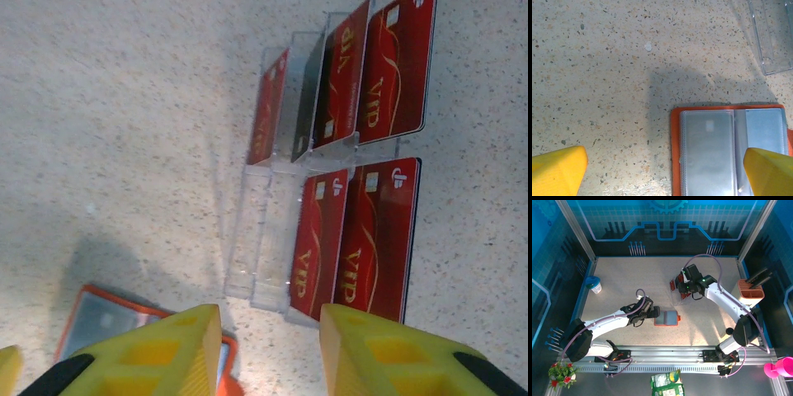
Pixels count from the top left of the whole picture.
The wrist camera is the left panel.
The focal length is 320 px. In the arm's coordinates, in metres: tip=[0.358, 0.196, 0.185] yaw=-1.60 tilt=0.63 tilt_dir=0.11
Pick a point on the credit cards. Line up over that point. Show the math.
Credit cards: at (363, 239)
Spot straight below the gripper: (288, 284)
Offset right in the picture: about 0.043 m
Offset up in the picture: about 0.027 m
Picture right, in the arm's axes = (cos(yaw), sin(yaw)) = (cos(-1.60), sin(-1.60)) = (-0.029, -1.000)
Picture up, in the arm's axes = (-sin(yaw), cos(yaw)) = (1.000, -0.029)
Move = offset right * picture right + offset up * picture up = 0.043 * (-0.029, -1.000) + 0.027 * (1.000, -0.029) = (0.026, -0.044) m
Target = tip + move = (0.358, 0.196) + (0.026, -0.044) = (0.384, 0.152) m
Distance to move = sqrt(0.026^2 + (-0.044)^2) = 0.051 m
Already lined up (within 0.02 m)? 0.051 >= 0.02, so no
